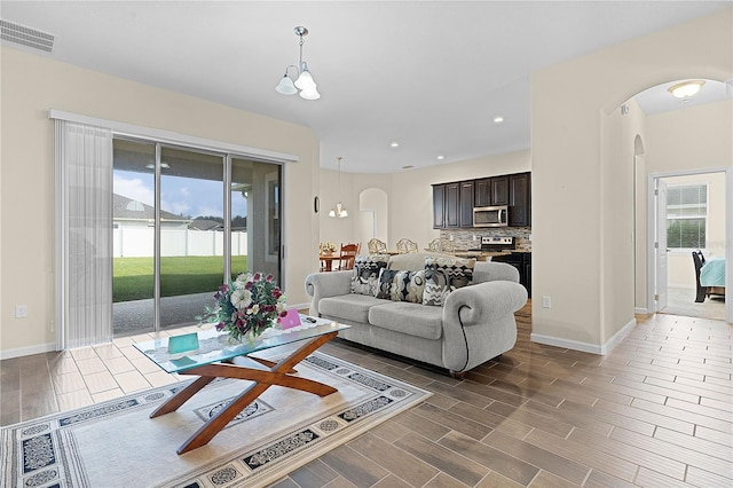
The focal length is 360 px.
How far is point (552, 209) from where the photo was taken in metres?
3.67

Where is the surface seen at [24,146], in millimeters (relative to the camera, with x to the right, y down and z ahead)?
(-3188, -913, 3346)

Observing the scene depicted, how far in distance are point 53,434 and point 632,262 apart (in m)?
5.90

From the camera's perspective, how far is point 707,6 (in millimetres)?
2652

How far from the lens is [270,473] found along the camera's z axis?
1.68m

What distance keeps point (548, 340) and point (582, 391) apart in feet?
3.80

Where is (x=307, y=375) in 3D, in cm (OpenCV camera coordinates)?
(-47, 104, 284)

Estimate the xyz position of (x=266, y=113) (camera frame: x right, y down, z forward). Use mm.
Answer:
(-1400, -1816, 5012)

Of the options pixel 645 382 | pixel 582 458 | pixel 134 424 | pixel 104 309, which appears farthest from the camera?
pixel 104 309

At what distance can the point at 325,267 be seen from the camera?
8.26 m

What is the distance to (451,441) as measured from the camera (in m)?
1.94

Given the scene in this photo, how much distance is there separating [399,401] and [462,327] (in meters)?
0.74

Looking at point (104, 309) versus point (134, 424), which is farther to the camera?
point (104, 309)

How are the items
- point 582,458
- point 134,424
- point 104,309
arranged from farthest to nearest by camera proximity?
point 104,309, point 134,424, point 582,458

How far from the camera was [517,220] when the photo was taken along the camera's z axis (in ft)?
23.0

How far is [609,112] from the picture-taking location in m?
3.47

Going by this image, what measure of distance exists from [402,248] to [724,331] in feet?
17.7

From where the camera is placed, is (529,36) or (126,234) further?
(126,234)

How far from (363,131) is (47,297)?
14.9ft

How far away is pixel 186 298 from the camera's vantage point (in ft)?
14.9

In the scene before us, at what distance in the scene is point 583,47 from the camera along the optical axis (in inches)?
128

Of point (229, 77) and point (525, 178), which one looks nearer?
point (229, 77)

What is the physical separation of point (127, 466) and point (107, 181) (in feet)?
10.2
